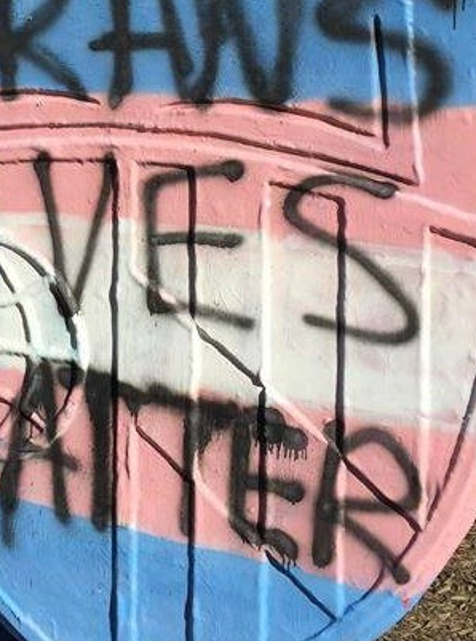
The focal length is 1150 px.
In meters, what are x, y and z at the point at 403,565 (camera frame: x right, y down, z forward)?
(0.28, 0.41, 1.98)

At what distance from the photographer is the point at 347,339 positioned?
6.45 feet

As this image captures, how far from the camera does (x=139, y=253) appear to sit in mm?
2112

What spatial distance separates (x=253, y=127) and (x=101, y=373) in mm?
560

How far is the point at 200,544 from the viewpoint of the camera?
2.13 m

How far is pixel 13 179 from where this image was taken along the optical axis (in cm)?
218

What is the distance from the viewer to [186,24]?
199 cm

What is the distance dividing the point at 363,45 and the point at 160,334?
640 millimetres

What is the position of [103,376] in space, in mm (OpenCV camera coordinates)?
(-256, 106, 2183)

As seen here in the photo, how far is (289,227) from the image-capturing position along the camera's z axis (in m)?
1.98

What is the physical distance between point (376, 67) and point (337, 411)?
0.58 m

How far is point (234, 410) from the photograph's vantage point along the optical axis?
2077mm

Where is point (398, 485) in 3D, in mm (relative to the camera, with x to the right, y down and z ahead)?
(266, 273, 1961)

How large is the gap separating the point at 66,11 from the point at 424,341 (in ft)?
2.86

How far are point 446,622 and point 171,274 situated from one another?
1591 millimetres

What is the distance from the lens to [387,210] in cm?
189

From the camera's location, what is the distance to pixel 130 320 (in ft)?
7.02

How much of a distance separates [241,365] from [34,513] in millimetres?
554
